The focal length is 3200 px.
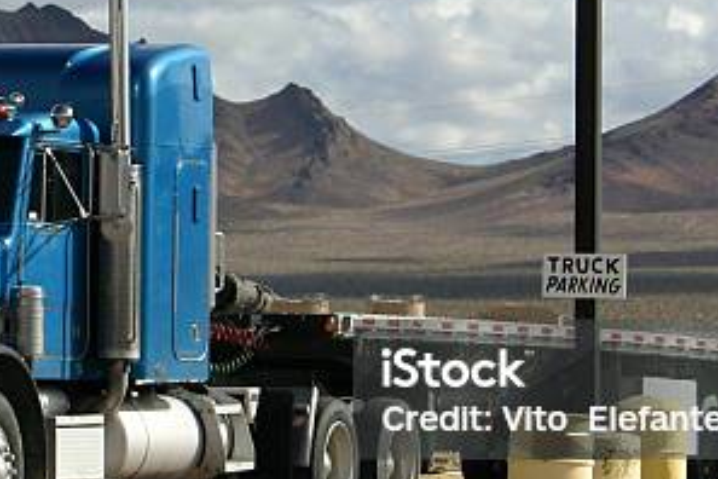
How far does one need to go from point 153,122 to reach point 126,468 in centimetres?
259

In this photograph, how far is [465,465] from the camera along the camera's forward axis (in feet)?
110

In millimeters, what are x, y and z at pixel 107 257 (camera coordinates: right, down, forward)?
(-1856, 134, 23599)

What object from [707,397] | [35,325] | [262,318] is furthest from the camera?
[707,397]

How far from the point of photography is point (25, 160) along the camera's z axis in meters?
22.7

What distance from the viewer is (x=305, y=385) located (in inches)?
1052

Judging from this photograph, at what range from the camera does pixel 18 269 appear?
74.1 feet

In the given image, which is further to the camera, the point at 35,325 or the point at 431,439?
the point at 431,439

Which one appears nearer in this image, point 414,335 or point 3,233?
point 3,233

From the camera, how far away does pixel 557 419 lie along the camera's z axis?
2955cm

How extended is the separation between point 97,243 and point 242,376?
3.40 metres

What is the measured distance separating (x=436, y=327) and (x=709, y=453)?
6450 millimetres

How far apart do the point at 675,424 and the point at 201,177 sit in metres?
4.67

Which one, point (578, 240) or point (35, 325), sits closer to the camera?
point (35, 325)

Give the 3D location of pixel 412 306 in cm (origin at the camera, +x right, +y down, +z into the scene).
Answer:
(48, 60, 2893)

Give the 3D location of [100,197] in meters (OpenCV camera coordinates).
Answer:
(-1.86, -0.30, 23.02)

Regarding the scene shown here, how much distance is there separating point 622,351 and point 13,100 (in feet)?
30.8

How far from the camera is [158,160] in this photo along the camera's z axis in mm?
24080

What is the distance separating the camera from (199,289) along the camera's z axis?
82.0 feet

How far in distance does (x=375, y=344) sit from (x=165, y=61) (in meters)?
3.98

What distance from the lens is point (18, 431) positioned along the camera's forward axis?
22.2 metres

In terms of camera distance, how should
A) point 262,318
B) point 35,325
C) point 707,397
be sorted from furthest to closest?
point 707,397
point 262,318
point 35,325

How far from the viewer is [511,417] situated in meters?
29.9
